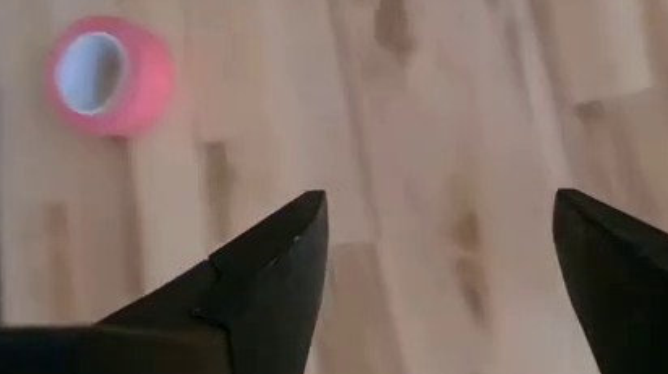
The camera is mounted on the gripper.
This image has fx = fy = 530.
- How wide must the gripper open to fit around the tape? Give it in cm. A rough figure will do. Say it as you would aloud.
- Six centimetres
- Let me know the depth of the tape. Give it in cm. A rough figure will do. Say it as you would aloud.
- Twenty-six centimetres
